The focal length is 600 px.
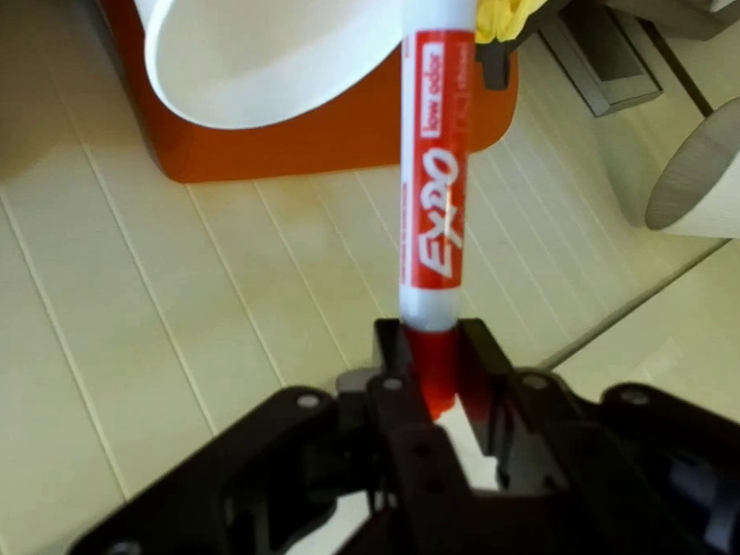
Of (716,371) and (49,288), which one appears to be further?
(716,371)

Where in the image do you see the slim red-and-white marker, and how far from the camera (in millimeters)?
(437, 163), 151 millimeters

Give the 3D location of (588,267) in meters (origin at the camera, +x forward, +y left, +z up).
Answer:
(1.048, -0.370, 0.016)

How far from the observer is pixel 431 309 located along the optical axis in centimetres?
16.2

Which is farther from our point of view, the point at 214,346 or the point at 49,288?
the point at 214,346

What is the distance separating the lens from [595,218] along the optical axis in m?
1.16

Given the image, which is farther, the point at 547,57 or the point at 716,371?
the point at 547,57

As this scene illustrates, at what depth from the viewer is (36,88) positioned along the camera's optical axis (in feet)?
1.67

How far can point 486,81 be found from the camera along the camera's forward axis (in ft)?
1.22

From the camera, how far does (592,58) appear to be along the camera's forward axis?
1.55m

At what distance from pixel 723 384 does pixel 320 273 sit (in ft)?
2.95

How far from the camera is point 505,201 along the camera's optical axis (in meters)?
0.97

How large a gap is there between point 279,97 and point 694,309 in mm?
1234

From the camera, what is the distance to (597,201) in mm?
1195

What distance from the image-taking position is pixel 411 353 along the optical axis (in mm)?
160

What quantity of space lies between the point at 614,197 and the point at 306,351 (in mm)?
929

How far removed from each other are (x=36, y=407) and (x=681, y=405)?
0.41 metres

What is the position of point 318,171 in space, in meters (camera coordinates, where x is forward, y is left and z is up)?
(0.671, 0.059, 0.120)
